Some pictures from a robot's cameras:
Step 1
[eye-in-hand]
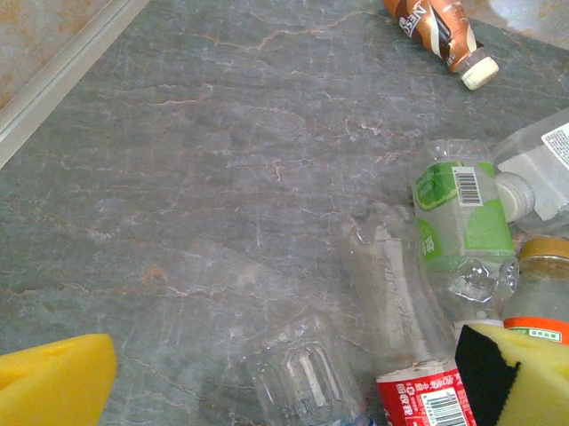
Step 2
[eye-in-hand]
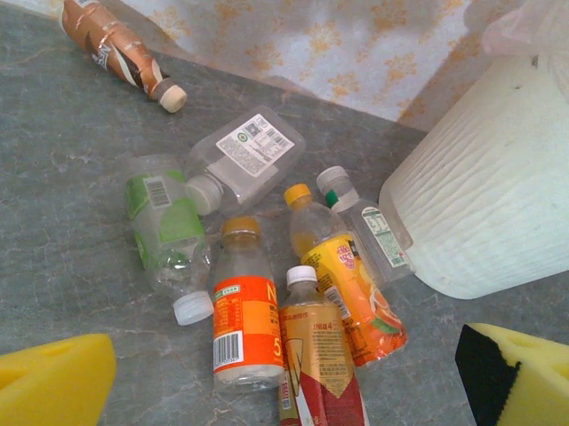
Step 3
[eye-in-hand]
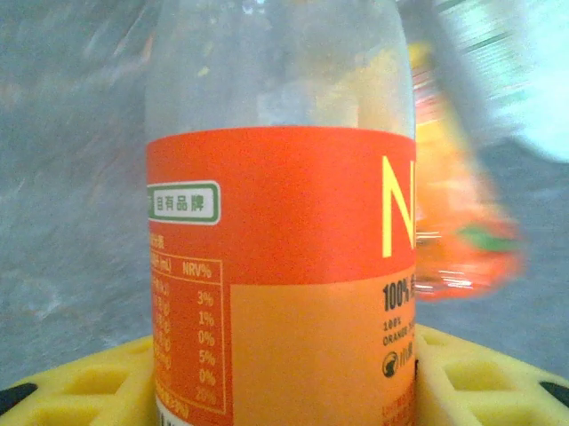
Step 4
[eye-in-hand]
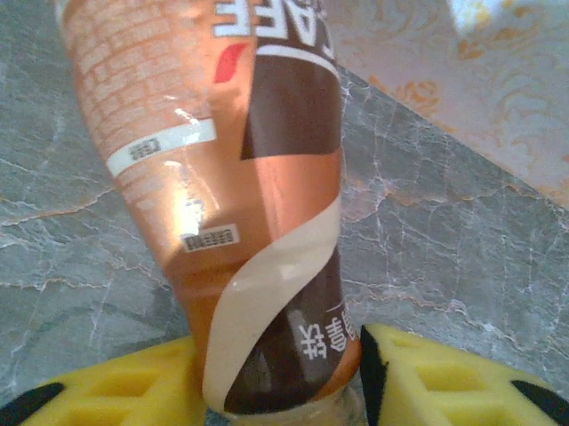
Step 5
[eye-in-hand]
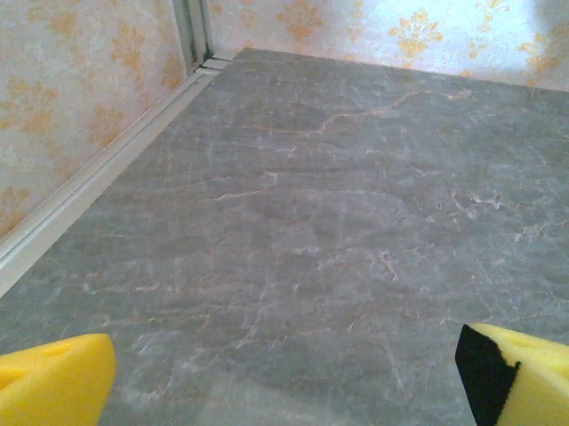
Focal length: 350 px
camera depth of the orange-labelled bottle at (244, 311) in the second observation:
29 cm.
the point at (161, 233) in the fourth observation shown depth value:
7 cm.
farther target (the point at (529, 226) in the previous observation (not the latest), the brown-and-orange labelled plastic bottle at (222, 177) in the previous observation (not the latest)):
The point at (529, 226) in the previous observation (not the latest).
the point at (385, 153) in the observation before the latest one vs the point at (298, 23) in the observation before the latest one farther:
The point at (385, 153) in the observation before the latest one.
